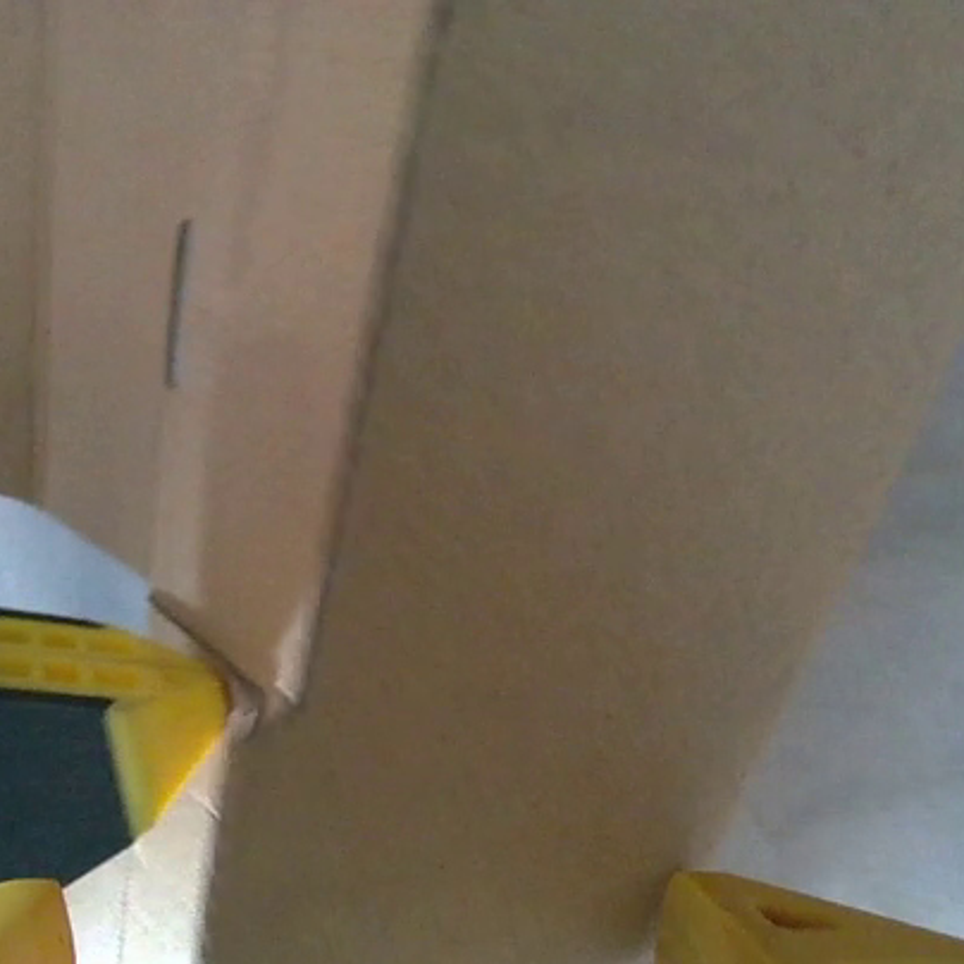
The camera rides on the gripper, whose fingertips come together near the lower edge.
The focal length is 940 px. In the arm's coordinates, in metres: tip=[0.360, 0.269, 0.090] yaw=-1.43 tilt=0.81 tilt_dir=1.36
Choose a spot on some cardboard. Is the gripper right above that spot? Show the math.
Cardboard: at (456, 841)
Spot straight below the gripper: (391, 912)
Gap right in the image ~ 0.008 m
Gap up in the image ~ 0.011 m
Image right, in the arm's axes = (cos(yaw), sin(yaw)) = (cos(-1.43), sin(-1.43)) = (0.140, -0.990)
Image up, in the arm's axes = (-sin(yaw), cos(yaw)) = (0.990, 0.140)
Move = gap right * image right + gap up * image up = 0.008 * (0.140, -0.990) + 0.011 * (0.990, 0.140) = (0.012, -0.006) m
Target = tip + move = (0.360, 0.269) + (0.012, -0.006) = (0.372, 0.263) m
Distance to move = sqrt(0.012**2 + (-0.006)**2) = 0.013 m
Lined up (within 0.02 m)? 0.013 < 0.02, so yes
